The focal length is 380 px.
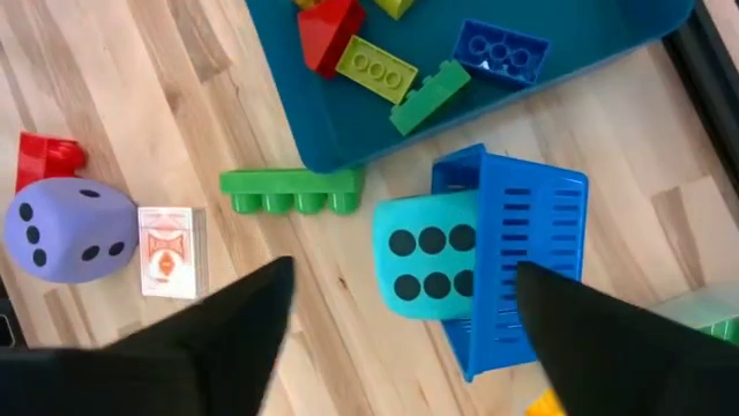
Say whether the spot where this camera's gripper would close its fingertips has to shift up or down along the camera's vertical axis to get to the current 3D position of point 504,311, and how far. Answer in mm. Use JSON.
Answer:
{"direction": "down", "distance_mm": 29}

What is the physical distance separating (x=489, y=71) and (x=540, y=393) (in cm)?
25.8

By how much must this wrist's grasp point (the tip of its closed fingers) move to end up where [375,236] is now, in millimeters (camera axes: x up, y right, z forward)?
(1, -7, 135)

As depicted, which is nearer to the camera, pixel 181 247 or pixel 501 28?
pixel 501 28

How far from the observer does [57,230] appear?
1.078 ft

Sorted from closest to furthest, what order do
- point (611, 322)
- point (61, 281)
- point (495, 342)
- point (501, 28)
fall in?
point (611, 322) → point (495, 342) → point (501, 28) → point (61, 281)

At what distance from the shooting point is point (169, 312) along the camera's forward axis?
0.399m

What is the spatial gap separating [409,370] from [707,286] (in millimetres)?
235

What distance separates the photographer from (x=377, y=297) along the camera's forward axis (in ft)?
1.102

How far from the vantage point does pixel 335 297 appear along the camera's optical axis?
347 millimetres

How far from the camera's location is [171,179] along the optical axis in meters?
0.387

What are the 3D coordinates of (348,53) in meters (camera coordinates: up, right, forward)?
(0.130, -0.018, 0.313)

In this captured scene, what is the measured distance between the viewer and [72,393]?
0.037 metres

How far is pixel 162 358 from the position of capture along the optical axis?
52 mm

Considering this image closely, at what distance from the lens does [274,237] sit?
360 millimetres

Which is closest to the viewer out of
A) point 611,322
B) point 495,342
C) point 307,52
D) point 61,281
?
point 611,322

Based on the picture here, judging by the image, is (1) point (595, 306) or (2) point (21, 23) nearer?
(1) point (595, 306)

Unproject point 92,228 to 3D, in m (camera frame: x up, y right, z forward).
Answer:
(-0.017, -0.258, 0.346)

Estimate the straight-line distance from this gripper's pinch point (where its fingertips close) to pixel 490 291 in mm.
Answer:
81

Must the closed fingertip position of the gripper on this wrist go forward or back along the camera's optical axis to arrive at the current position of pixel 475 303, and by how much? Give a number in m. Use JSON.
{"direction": "forward", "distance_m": 0.065}

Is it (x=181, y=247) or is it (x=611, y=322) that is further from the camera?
(x=181, y=247)

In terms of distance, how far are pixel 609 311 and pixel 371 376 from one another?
304 mm

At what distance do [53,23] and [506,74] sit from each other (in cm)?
48.8

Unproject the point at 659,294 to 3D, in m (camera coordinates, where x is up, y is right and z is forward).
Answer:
(-0.063, 0.216, 0.276)

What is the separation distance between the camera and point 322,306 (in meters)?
0.351

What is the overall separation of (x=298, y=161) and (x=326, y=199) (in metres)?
0.049

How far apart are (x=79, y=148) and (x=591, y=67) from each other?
49.0 centimetres
